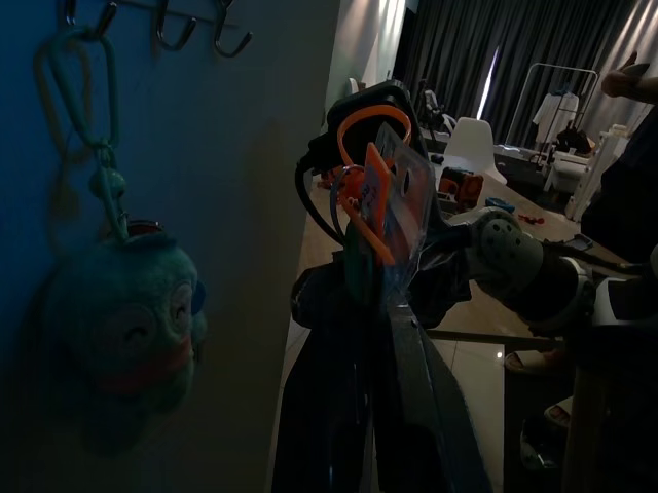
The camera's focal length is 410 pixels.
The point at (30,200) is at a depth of 5.9 inches.
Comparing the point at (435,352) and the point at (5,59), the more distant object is the point at (5,59).
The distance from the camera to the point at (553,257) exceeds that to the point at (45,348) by 7.0 inches.
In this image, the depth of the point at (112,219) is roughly 6.1 inches.
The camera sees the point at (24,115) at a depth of 5.5 inches.
